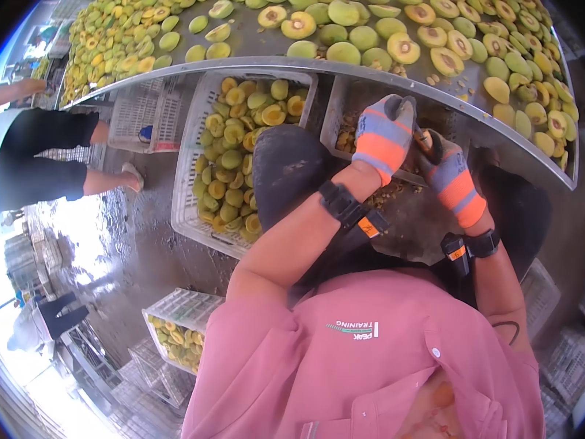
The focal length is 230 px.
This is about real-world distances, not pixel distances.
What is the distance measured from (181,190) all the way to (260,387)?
0.66 metres

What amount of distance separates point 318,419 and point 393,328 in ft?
0.37

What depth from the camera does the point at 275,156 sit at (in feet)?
0.98

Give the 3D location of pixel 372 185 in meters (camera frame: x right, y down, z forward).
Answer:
(0.098, -0.043, 0.263)

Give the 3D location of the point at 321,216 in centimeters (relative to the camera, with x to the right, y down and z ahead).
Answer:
(3.6, -0.4, 27.8)

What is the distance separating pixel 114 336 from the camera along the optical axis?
1683 millimetres

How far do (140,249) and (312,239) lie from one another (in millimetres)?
1338

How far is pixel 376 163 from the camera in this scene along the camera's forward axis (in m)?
0.25

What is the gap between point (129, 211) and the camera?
1.14 metres

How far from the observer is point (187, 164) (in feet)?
2.14

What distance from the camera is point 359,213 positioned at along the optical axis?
0.917 feet

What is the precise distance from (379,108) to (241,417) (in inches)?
13.62

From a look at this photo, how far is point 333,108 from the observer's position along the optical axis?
474 mm

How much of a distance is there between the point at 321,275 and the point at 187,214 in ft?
1.89

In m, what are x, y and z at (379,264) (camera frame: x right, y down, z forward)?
(0.150, 0.077, 0.364)

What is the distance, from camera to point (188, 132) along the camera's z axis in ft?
1.96

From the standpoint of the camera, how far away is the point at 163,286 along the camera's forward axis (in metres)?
1.18
